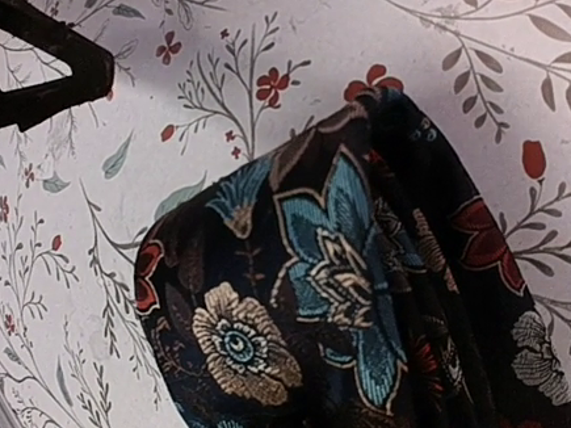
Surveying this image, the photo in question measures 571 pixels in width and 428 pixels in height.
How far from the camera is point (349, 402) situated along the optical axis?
0.07 m

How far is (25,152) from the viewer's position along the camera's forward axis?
242mm

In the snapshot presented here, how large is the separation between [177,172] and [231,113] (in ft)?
0.10

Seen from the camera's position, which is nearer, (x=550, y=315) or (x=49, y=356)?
(x=550, y=315)

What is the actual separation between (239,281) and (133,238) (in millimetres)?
113

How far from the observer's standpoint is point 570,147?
3.67 inches

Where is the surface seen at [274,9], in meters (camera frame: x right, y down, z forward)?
(-0.004, -0.069, 0.142)

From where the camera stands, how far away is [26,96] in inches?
5.45

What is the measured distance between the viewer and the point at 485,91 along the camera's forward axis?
0.10 m

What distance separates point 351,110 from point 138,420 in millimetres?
169

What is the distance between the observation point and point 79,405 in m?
0.21

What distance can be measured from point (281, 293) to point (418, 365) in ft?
0.09

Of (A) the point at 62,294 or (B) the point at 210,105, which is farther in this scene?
(A) the point at 62,294

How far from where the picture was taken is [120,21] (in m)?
0.19

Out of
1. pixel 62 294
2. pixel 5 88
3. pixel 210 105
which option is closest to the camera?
pixel 210 105

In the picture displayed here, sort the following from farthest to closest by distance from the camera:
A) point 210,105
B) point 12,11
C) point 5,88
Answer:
1. point 5,88
2. point 210,105
3. point 12,11

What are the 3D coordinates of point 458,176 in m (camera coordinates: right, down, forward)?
(0.038, -0.008, 0.094)

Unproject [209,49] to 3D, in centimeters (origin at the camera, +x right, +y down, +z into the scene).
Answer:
(-2.8, -6.1, 15.8)

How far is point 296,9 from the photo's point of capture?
0.450ft

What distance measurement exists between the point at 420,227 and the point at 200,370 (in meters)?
0.05

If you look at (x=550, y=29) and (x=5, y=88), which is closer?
(x=550, y=29)

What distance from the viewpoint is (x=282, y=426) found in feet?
0.27

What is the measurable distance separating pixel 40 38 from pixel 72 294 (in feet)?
0.43
